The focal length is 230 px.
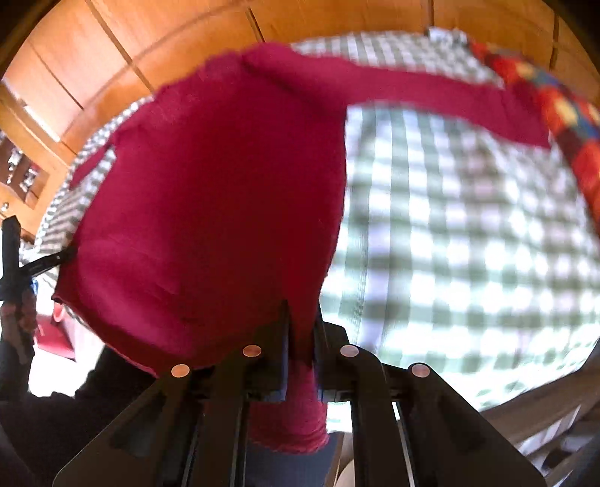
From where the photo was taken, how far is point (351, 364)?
0.223 ft

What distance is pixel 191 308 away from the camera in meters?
0.140

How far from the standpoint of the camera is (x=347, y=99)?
21.3 cm

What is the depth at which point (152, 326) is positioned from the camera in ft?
0.449

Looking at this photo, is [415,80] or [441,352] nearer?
[441,352]

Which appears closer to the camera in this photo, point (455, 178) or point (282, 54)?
point (455, 178)

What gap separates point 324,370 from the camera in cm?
6.9

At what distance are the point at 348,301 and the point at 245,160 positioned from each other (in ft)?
0.462

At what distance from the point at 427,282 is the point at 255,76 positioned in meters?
0.321

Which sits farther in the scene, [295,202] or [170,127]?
[170,127]

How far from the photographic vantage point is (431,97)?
0.198 metres

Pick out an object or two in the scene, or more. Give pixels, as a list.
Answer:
- bright multicoloured plaid fabric (563, 112)

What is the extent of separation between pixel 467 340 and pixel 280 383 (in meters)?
0.128

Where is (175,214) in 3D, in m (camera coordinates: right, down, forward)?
(-0.107, -0.027, 0.174)

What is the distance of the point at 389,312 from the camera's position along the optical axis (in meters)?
0.134

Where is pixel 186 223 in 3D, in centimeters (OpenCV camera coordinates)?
(-9.2, -1.8, 16.9)

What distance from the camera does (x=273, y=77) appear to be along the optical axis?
9.65 inches

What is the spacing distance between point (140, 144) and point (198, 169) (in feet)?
0.454
